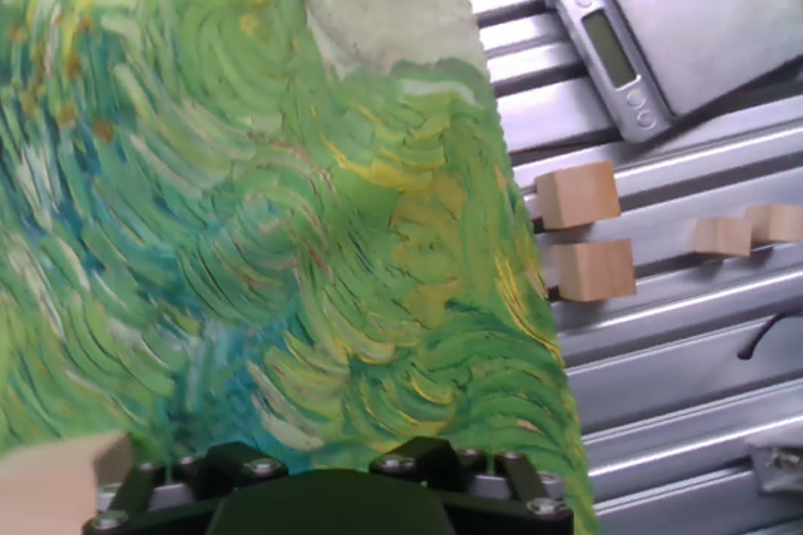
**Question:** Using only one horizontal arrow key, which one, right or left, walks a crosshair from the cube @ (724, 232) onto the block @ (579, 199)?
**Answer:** left

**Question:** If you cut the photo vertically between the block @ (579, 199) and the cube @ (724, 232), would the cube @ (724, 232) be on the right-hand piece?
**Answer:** yes

